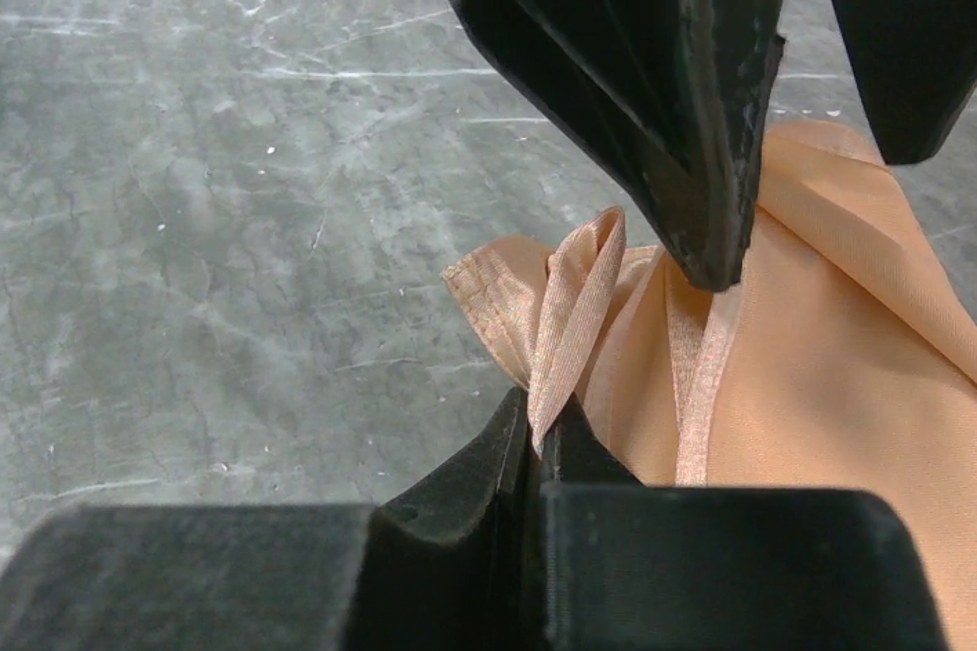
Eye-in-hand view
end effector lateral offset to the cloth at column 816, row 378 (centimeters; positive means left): -7.0
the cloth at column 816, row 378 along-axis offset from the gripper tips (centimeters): 0.9
